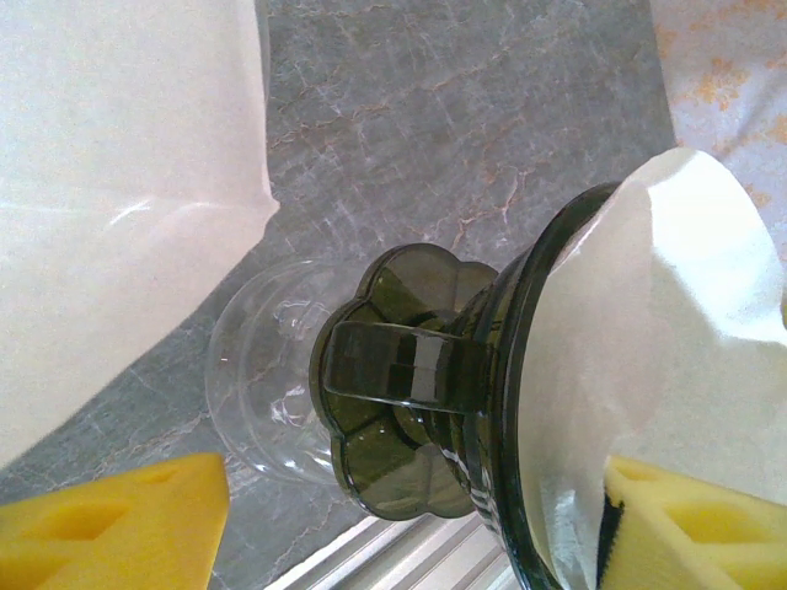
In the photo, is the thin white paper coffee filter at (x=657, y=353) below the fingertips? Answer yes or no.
No.
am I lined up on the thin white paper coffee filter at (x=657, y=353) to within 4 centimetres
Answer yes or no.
No
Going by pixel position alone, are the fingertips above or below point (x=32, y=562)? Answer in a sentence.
The fingertips appear above point (x=32, y=562) in the picture.
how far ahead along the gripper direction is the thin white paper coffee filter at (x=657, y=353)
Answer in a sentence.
In the gripper's forward direction, the gap from the tips to the thin white paper coffee filter at (x=657, y=353) measures 0.9 centimetres.
